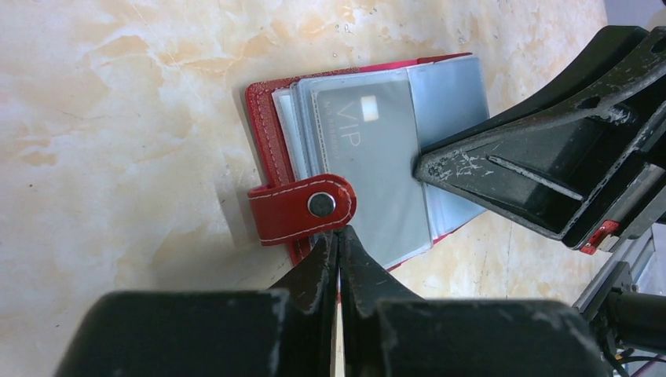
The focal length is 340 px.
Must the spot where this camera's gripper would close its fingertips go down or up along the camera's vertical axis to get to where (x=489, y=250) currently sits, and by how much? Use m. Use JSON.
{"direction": "down", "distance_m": 0.028}

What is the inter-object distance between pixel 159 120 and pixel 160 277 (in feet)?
0.180

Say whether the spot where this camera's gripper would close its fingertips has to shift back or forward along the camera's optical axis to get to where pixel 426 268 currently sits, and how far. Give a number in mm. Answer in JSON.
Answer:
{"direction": "forward", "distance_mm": 57}

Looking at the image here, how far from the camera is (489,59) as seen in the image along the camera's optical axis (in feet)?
0.902

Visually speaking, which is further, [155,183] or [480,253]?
[480,253]

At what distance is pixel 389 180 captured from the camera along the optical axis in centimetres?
16.7

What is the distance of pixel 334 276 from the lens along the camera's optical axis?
0.311 feet

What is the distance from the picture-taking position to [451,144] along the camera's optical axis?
167 mm

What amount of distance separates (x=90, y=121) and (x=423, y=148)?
0.470ft

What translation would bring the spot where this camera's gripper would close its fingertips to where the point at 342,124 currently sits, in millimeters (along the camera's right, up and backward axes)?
(2, 48, -1)

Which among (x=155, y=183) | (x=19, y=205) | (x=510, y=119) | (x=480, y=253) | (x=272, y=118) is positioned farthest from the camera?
(x=480, y=253)

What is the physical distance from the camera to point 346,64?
17.7 centimetres

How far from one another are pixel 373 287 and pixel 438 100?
0.137m

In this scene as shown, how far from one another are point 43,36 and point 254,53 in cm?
7.0

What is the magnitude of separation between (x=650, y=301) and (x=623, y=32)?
355 millimetres

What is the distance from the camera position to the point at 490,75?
0.274 meters

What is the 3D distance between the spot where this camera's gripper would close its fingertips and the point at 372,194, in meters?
0.026

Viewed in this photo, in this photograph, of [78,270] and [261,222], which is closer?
[78,270]

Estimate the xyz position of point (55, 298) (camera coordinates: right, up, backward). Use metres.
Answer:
(-0.083, -0.032, -0.098)

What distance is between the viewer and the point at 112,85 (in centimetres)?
11.1

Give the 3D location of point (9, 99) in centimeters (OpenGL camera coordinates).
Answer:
(-9.3, 2.5, -9.5)

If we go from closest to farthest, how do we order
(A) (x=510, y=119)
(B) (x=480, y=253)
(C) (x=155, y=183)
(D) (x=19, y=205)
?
(D) (x=19, y=205), (C) (x=155, y=183), (A) (x=510, y=119), (B) (x=480, y=253)

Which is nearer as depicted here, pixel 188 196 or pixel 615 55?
pixel 188 196

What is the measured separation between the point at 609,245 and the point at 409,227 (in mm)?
94

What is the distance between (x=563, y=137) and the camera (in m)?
0.161

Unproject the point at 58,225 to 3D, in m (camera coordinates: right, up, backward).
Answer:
(-0.083, -0.011, -0.100)

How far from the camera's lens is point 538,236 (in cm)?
30.9
